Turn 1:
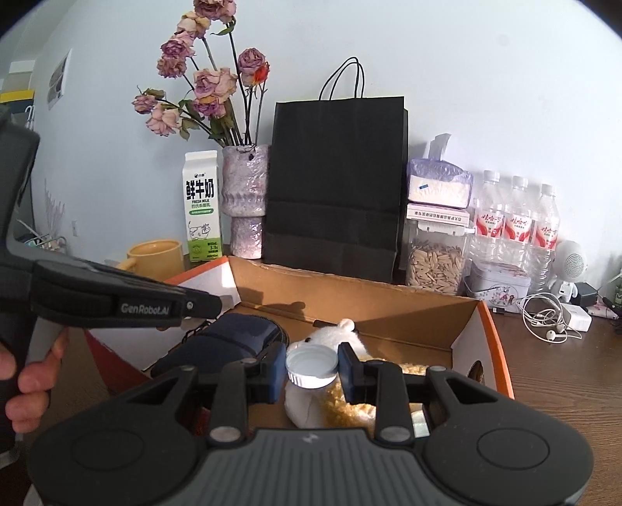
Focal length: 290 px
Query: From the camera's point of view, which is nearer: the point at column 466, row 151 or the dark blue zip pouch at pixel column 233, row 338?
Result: The dark blue zip pouch at pixel column 233, row 338, I think.
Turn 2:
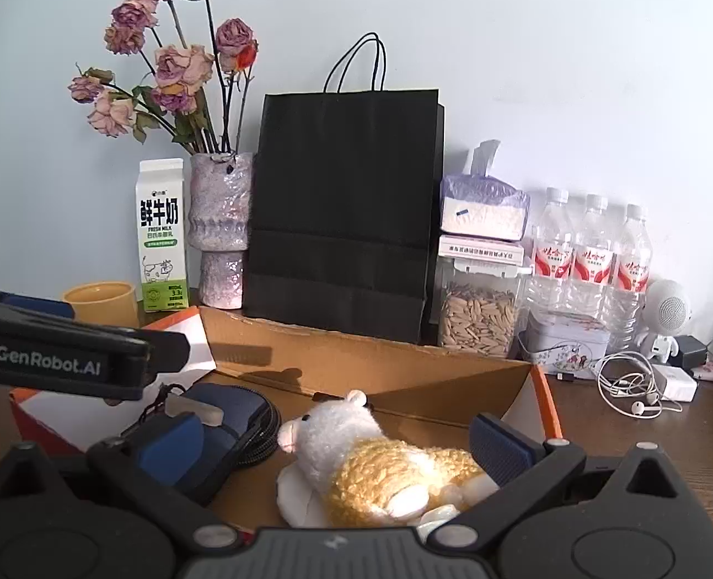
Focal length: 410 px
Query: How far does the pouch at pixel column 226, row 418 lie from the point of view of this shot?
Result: Around 25.4 centimeters.
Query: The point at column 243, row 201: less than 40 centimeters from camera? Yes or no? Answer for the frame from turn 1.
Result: no
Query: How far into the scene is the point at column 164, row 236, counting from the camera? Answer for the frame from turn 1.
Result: Looks like 85.7 centimeters.
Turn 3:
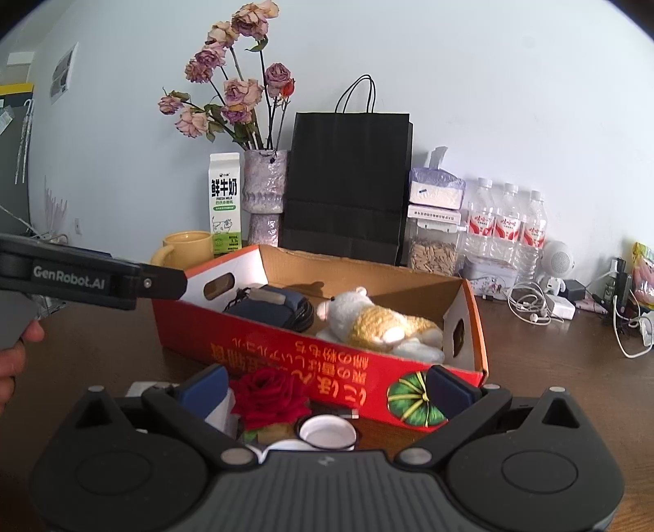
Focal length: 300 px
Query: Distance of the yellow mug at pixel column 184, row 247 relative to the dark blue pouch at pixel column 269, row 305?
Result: Approximately 24.3 centimeters.
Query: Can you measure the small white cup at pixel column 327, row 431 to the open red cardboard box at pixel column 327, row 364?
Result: About 5.3 centimeters.
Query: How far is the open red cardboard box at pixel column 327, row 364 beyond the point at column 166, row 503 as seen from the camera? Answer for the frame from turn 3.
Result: The gap is 19.5 centimeters.
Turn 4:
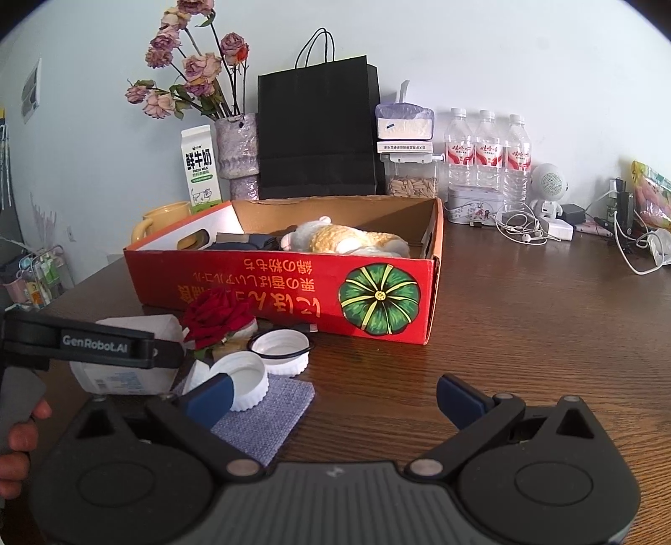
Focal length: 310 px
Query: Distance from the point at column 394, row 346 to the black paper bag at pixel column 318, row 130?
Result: Roughly 50.0 centimeters in a straight line.
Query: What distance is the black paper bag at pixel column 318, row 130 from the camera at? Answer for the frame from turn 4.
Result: It's about 55.2 centimeters away.
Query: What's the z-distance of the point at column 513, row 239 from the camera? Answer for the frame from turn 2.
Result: It's roughly 45.2 centimeters from the lens.
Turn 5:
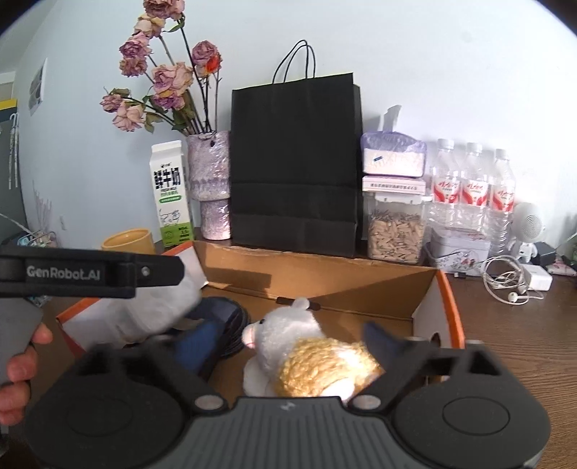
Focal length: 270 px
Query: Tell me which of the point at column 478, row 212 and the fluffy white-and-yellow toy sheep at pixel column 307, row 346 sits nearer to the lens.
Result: The fluffy white-and-yellow toy sheep at pixel column 307, row 346, it seems.
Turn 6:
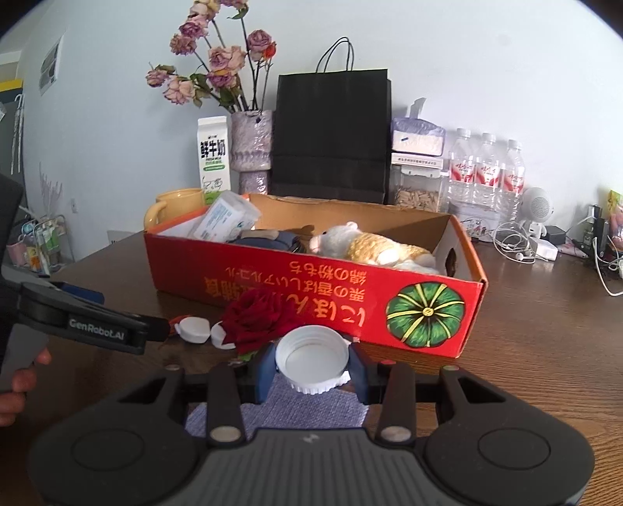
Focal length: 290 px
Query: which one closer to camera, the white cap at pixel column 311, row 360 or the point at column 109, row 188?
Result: The white cap at pixel column 311, row 360, by the look of it.
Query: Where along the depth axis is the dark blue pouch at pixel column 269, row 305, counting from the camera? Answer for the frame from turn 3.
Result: Approximately 32.7 centimeters.
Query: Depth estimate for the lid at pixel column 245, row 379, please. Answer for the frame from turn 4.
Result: It's roughly 18.5 centimeters from the lens.
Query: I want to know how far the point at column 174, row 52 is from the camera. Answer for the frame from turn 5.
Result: Estimated at 54.5 centimeters.
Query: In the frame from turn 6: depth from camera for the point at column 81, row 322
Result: 12.0 centimeters or so.
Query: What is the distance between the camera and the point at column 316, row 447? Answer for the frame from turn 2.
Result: Its depth is about 22.0 centimeters.
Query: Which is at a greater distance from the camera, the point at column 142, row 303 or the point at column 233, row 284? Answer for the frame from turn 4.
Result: My answer is the point at column 142, row 303.
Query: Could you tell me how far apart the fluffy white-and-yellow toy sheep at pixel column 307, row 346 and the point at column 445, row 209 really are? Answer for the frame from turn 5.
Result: Roughly 41.8 centimeters in a straight line.
